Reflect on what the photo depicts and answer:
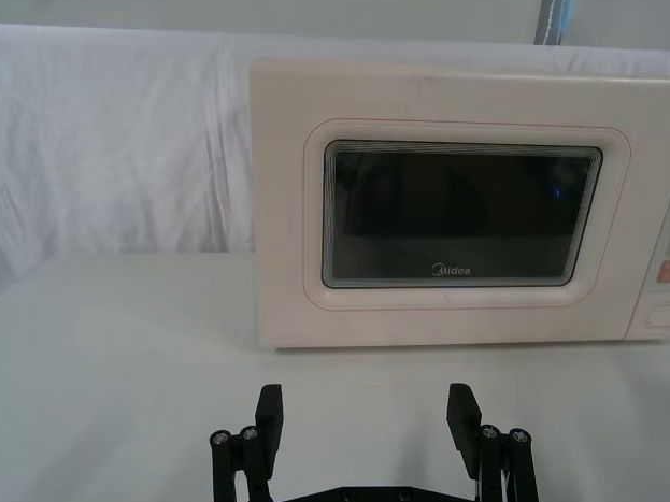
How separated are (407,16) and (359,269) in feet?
2.202

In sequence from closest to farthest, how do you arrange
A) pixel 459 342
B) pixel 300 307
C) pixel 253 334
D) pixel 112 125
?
pixel 300 307
pixel 459 342
pixel 253 334
pixel 112 125

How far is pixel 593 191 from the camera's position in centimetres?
34.8

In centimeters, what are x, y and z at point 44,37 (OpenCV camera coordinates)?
(-38.3, -28.3, 56.4)

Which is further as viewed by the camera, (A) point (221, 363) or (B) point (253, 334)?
(B) point (253, 334)

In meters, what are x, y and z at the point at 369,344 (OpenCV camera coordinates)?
(0.031, 0.084, 0.382)

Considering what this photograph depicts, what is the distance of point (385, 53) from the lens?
2.000 ft

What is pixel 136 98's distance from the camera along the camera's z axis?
59.8 centimetres

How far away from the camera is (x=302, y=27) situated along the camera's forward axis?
81.8cm

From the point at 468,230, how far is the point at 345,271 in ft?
0.354

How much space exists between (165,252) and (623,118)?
0.613m

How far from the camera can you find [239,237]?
2.218ft

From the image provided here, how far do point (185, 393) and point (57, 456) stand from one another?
0.092 m

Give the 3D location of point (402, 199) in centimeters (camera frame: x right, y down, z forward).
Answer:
(5.4, -4.1, 33.8)

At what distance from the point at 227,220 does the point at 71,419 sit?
0.388 metres

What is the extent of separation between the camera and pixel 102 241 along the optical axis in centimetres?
66.4

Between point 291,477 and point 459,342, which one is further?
point 459,342

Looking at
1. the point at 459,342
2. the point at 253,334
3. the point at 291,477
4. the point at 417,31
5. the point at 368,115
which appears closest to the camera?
the point at 291,477

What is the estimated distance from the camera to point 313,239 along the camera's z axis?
0.337m

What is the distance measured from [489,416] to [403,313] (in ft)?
0.346

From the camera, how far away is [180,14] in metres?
0.799

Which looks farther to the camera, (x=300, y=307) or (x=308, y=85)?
(x=300, y=307)

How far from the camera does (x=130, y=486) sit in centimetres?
27.3
